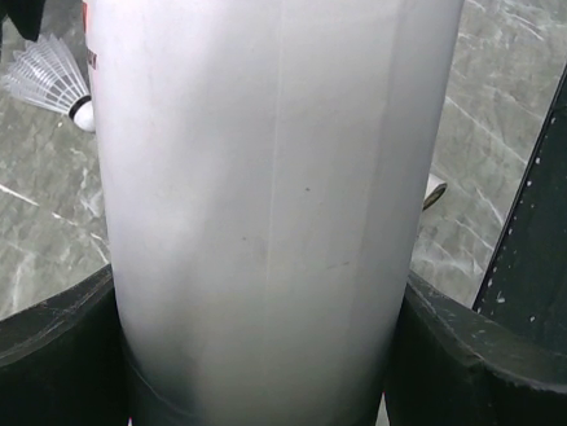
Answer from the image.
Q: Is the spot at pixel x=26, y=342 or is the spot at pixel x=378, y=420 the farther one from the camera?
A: the spot at pixel x=378, y=420
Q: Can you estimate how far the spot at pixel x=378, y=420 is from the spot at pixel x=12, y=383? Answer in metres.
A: ~0.294 meters
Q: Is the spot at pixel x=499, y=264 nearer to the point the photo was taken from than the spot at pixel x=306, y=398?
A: no
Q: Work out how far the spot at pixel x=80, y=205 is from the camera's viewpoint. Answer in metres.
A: ~0.401 meters
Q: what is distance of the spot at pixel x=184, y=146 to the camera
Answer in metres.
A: ~0.072 meters
